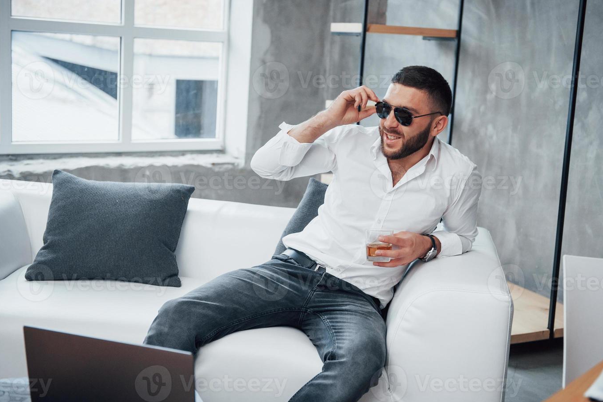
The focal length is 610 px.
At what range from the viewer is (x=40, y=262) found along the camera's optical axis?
2111 millimetres

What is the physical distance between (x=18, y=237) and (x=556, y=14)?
2.61m

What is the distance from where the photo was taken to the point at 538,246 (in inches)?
123

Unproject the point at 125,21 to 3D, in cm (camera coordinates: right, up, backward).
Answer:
(-102, 104, -349)

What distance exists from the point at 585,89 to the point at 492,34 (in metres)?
0.65

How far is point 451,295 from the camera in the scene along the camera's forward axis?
1.62 metres

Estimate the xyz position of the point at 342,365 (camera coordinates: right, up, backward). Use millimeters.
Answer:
(107, -424, -1568)

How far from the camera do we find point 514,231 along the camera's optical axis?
128 inches

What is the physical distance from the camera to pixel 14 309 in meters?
1.89

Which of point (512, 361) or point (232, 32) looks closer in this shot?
point (512, 361)

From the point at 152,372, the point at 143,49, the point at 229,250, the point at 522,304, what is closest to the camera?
the point at 152,372

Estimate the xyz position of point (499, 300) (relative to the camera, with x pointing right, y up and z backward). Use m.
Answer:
(0.52, -0.26, -1.60)

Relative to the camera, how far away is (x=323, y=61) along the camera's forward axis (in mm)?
3828

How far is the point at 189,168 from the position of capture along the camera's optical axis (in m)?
3.64

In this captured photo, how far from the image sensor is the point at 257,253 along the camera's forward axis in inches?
89.3

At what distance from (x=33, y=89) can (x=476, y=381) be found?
286 cm

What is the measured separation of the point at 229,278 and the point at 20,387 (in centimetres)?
72

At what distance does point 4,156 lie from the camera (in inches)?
132

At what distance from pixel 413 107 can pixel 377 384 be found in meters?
0.86

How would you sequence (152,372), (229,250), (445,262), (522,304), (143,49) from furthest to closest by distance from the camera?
(143,49) → (522,304) → (229,250) → (445,262) → (152,372)

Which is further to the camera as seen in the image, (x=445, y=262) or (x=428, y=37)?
(x=428, y=37)

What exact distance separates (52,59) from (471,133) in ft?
7.89

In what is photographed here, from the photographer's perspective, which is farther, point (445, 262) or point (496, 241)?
point (496, 241)
